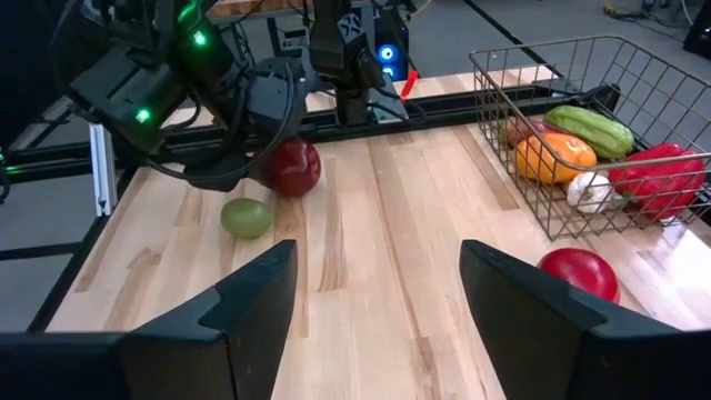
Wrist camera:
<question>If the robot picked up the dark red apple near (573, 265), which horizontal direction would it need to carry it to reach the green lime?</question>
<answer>left</answer>
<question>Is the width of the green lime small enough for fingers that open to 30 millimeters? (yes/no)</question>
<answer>no</answer>
